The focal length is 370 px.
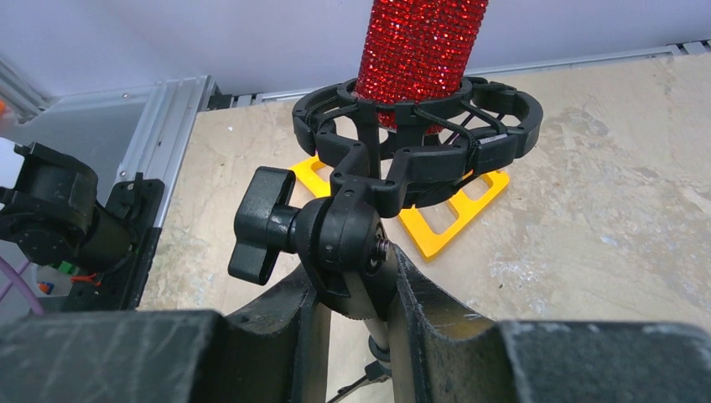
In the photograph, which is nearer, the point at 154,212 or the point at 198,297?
the point at 198,297

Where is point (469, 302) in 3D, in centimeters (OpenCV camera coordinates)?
(10.2, 9.1, 34.6)

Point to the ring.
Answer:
(417,133)

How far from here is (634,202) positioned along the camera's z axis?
370 mm

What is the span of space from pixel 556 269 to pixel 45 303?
21.64 inches

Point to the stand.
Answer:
[345, 235]

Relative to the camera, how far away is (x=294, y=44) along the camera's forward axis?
1.663 ft

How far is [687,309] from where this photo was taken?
12.40 inches

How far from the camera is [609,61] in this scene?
486 mm

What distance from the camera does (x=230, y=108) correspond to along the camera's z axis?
533mm

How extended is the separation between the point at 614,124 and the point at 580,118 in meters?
0.036

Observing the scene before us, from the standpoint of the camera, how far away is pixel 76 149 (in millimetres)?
538

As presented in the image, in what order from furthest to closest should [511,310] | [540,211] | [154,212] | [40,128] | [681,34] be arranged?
[40,128] > [681,34] > [154,212] > [540,211] > [511,310]

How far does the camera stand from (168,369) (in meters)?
0.036

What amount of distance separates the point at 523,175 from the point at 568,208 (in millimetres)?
58

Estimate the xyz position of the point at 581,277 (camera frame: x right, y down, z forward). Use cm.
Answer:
(20.7, 6.7, 34.2)

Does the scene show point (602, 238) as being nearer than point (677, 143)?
Yes

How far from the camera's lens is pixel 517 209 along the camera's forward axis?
38.6cm

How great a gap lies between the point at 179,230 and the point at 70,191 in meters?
0.131
